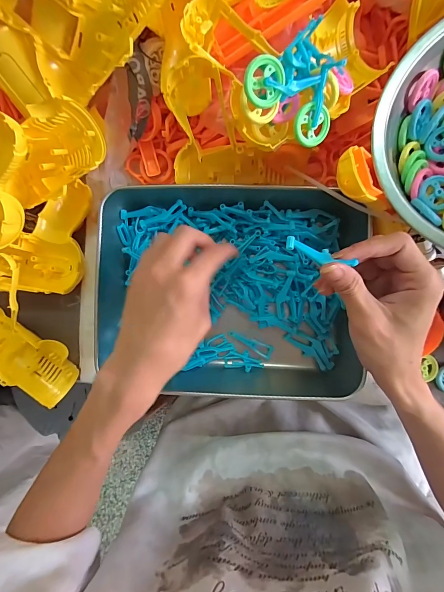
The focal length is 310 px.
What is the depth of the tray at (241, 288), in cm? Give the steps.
Endpoints: (100, 232), (369, 232)
Physical span ~ 27.4 cm
Span in pixels = 369 - 100 = 269 px
Distance from the camera = focal length * physical span / span in pixels = 310 * 27.4 / 269 = 31.6 cm
